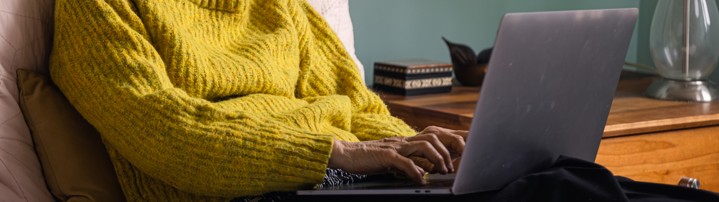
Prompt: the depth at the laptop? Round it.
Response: Approximately 0.80m.

